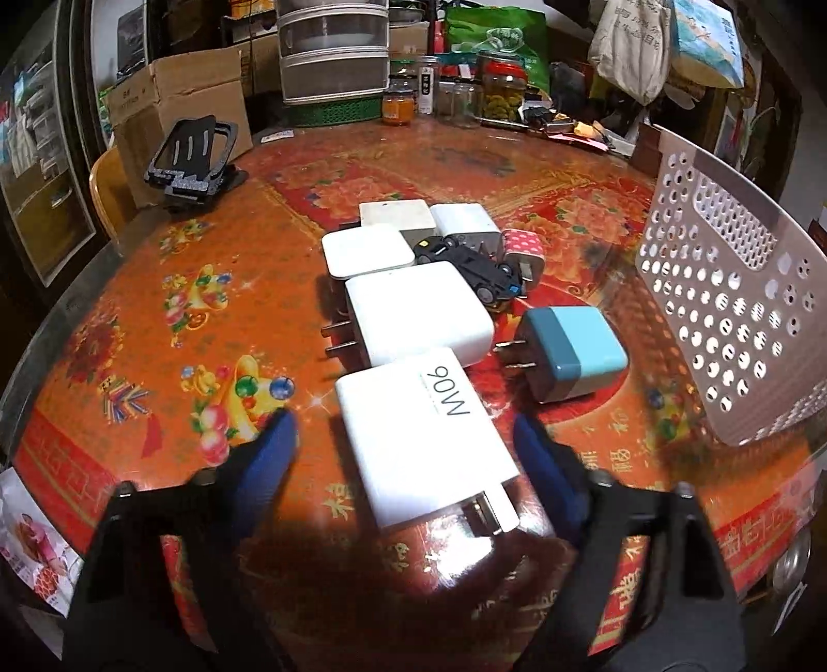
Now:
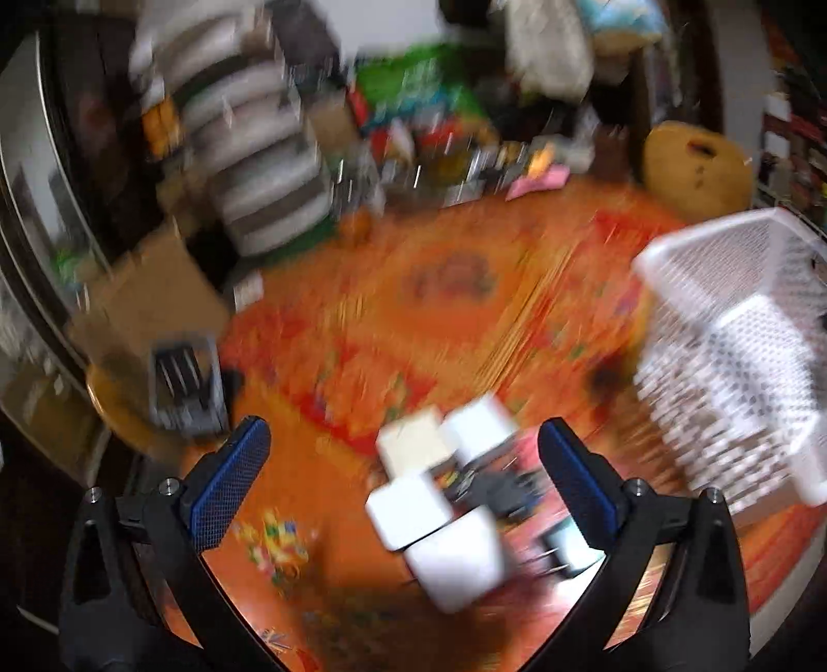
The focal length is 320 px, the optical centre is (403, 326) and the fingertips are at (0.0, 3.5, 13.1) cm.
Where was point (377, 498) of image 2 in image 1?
[339, 234]
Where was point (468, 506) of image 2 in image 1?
[437, 260]
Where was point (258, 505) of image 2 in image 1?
[202, 259]
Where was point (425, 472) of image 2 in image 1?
[398, 230]
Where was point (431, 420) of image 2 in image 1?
[420, 206]
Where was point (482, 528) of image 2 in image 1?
[448, 273]
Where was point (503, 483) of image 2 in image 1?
[481, 259]
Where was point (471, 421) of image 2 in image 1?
[459, 210]
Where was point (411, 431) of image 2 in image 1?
[397, 205]
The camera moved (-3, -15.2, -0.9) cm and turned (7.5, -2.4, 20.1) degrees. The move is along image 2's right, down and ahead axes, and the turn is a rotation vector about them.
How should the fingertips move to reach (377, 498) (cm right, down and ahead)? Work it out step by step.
Match in image 1: (339, 234)
Lens distortion: too large to triangulate
Estimated depth: about 22.1 cm
Right of the camera: about -2.0 cm
Down from the camera: about 13.2 cm
From the fingertips = (right, down, depth) - fingertips = (-2.0, 13.2, 22.1) - (0.0, 3.5, 13.1) = (-2.0, 9.7, 9.0) cm
Would the fingertips close on that exact spot? no
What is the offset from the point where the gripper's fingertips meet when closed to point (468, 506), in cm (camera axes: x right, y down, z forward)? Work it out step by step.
Match in image 1: (437, 260)
Lens distortion: too large to triangulate
Estimated depth: about 21.1 cm
Right of the camera: about 4.9 cm
Down from the camera: about 13.6 cm
From the fingertips = (right, down, depth) - fingertips = (4.9, 13.6, 21.1) - (0.0, 3.5, 13.1) = (4.9, 10.1, 8.0) cm
Would the fingertips close on that exact spot? no
